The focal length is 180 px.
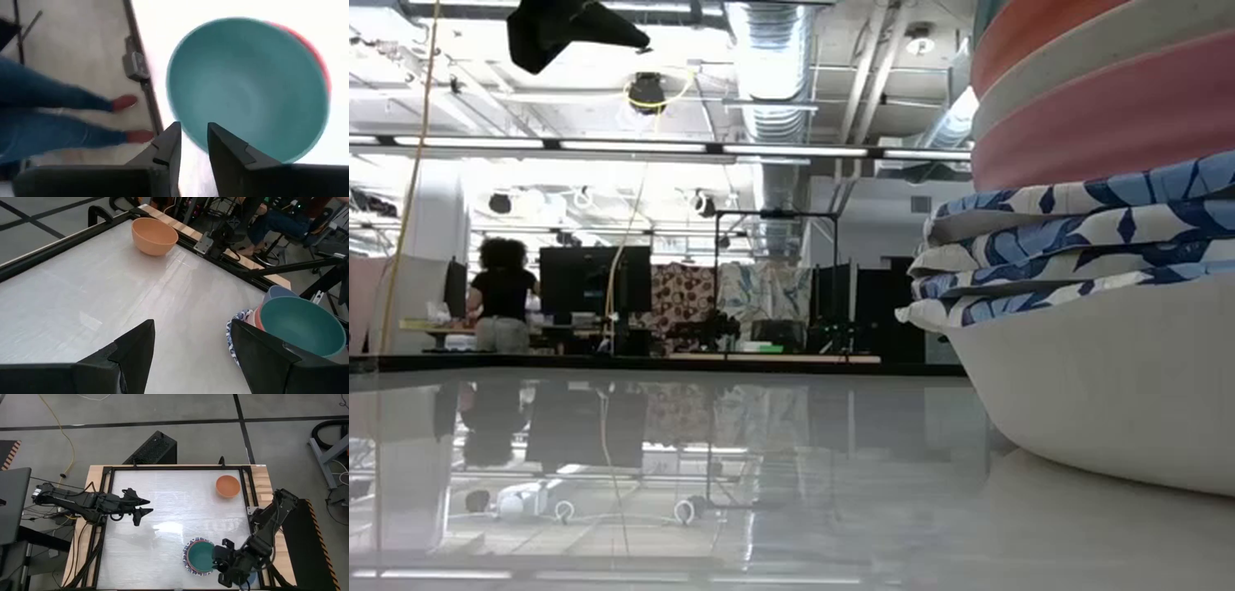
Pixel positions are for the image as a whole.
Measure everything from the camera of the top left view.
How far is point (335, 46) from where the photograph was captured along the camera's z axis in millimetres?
279

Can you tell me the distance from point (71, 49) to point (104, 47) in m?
0.350

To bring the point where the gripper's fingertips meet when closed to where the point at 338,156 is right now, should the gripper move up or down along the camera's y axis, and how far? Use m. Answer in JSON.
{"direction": "down", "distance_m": 0.068}

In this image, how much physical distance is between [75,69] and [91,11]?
0.510 meters

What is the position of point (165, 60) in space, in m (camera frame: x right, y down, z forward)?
(-0.026, -0.083, 0.370)

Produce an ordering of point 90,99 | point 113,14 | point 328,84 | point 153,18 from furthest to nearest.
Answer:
point 113,14 → point 90,99 → point 153,18 → point 328,84

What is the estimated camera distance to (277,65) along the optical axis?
0.706 ft

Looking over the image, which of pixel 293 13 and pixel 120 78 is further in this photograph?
pixel 120 78

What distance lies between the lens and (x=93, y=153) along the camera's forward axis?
1.362 metres

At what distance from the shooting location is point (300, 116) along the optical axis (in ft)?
0.639

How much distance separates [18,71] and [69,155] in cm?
102.7

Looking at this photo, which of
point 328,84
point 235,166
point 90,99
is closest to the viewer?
point 235,166

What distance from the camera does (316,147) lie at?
273 millimetres

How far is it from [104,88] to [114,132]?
0.451 metres

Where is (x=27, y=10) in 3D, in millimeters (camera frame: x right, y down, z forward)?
(-1513, -888, 1752)

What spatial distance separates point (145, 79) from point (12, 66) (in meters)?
0.587

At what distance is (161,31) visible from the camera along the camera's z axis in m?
0.380

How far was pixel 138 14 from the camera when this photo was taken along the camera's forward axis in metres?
0.404

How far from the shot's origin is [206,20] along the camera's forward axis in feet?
1.150

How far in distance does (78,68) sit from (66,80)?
16.2 cm

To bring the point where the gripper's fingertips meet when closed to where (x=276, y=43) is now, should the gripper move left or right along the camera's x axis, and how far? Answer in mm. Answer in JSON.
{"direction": "right", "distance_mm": 105}

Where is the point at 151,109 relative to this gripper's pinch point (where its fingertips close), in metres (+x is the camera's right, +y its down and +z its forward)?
(-0.065, 0.003, 0.260)

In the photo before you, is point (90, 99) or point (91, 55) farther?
point (91, 55)

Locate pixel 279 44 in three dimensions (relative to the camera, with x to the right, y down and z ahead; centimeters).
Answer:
(11.9, -6.4, 20.3)

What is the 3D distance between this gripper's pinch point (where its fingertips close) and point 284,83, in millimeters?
165

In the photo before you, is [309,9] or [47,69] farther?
[47,69]

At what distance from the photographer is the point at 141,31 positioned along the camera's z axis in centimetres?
39.6
